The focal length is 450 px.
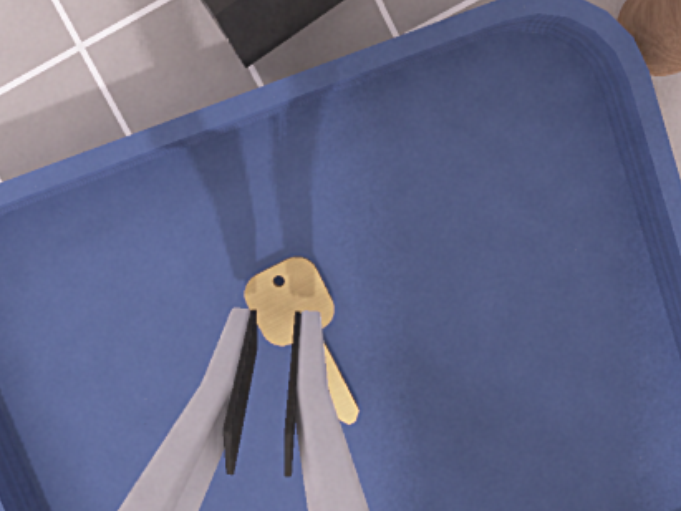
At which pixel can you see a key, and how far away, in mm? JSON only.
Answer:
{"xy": [280, 316], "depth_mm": 150}

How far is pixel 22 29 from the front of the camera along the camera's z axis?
140 millimetres

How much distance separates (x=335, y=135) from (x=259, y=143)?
0.083 ft

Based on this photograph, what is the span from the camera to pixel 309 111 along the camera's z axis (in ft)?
0.47

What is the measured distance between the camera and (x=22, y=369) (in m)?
0.15

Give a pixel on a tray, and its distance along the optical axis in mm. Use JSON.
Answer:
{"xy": [436, 264], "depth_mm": 153}

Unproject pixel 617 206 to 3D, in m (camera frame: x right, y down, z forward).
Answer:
(0.091, -0.016, 0.153)

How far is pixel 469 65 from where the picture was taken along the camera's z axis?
0.14m

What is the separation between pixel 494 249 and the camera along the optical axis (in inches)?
6.05

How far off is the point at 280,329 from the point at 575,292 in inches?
3.92

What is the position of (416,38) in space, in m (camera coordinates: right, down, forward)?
(0.022, -0.063, 0.130)

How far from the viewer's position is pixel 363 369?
0.16 m

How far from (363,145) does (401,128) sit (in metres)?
0.01

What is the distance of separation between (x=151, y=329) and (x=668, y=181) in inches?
6.66

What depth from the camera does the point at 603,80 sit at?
0.14m

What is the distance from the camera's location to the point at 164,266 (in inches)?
5.89
